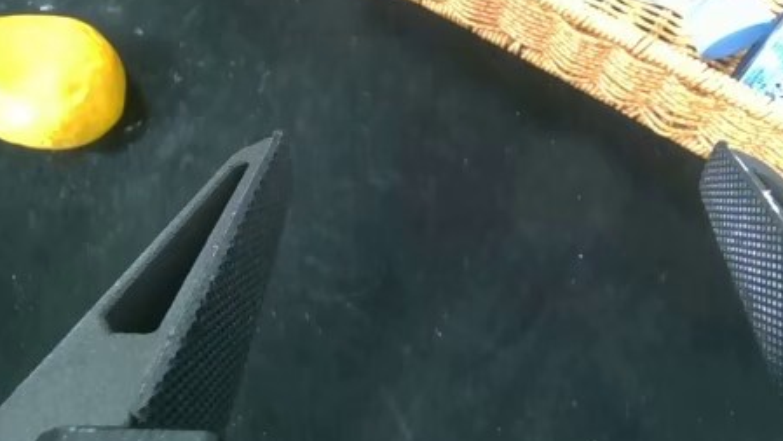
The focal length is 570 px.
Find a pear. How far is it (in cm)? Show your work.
Position in the image: (20, 79)
Opposite edges: (10, 144), (15, 17)
Size in pixels = sqrt((15 - 10)^2 + (144 - 17)^2) = 127 px
Physical size: about 6.3 cm
Distance from the camera = focal length * physical size / size in pixels = 570 * 6.3 / 127 = 28.3 cm
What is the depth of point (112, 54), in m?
0.292
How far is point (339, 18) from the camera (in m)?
0.316
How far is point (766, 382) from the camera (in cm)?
24.8
